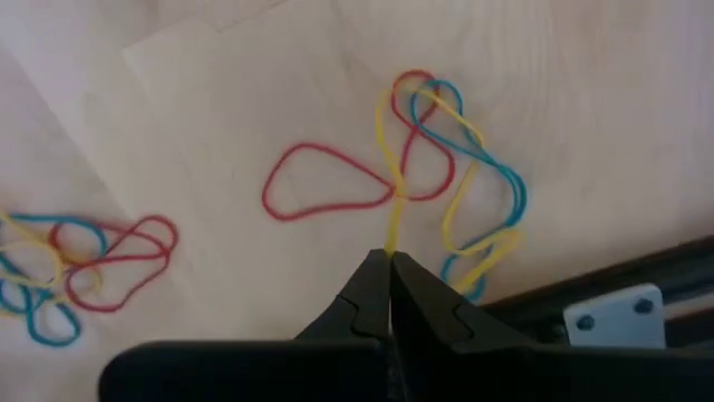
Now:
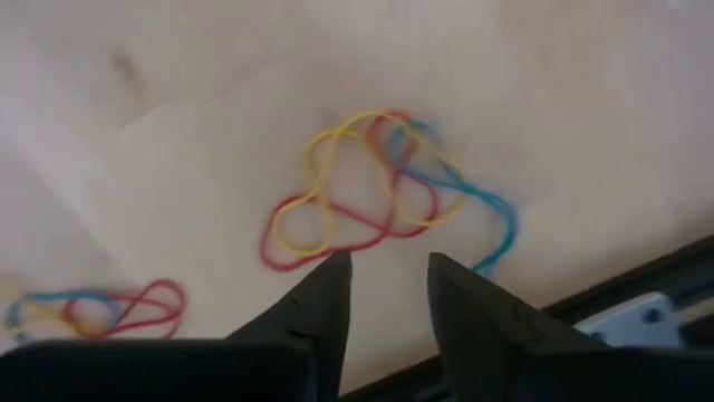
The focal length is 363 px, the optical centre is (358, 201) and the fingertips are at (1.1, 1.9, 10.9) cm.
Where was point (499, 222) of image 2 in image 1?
[509, 196]
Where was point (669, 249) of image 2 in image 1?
[670, 244]
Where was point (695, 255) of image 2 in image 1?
[693, 252]
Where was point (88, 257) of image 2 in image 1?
[82, 185]
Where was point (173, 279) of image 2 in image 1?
[165, 216]
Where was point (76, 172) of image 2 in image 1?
[74, 90]
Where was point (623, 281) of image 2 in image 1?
[622, 270]
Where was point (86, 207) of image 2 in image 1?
[82, 129]
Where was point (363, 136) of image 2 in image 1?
[383, 92]
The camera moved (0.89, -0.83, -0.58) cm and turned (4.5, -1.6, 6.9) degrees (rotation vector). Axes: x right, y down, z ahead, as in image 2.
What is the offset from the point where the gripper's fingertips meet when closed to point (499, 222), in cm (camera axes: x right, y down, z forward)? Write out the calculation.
In image 1: (509, 196)
Lens distortion: small
With the camera's turn undone = (509, 196) rotated by (-4.5, 1.6, -6.9) degrees = (521, 206)
Disparity in x = 521 - 499 = 22 px
Pixels from centre = 521 - 358 = 163 px
Depth = (focal length × move right - pixels from centre × move ahead) / disparity = (363 × 0.89 - 163 × (-0.58)) / 22 = (323.07 - (-94.54)) / 22 = 417.61 / 22 = 19.0 cm
Right of the camera = (x - centre x) × depth / focal length = (499 - 358) × 19.0 / 363 = 7.4 cm
Down from the camera = (y - centre y) × depth / focal length = (222 - 201) × 19.0 / 363 = 1.1 cm
From the fingertips = (right, down, depth) - fingertips = (7.4, 1.1, 19.0) - (1.1, 1.9, 10.9) = (6.3, -0.8, 8.1) cm
Would the fingertips close on that exact spot? no
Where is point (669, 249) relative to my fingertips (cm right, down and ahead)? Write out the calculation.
In image 1: (670, 244)
Lens distortion: small
With the camera's turn undone = (670, 244) rotated by (-4.5, 1.6, -6.9) degrees = (696, 235)
Disparity in x = 696 - 669 = 27 px
Pixels from centre = 696 - 358 = 338 px
Depth = (focal length × move right - pixels from centre × move ahead) / disparity = (363 × 0.89 - 338 × (-0.58)) / 27 = (323.07 - (-196.04)) / 27 = 519.11 / 27 = 19.2 cm
Right of the camera ≈ 16.7 cm
Down from the camera ≈ 2.6 cm
From the fingertips = (right, down, depth) - fingertips = (16.7, 2.6, 19.2) - (1.1, 1.9, 10.9) = (15.6, 0.7, 8.3) cm
Would the fingertips close on that exact spot? no
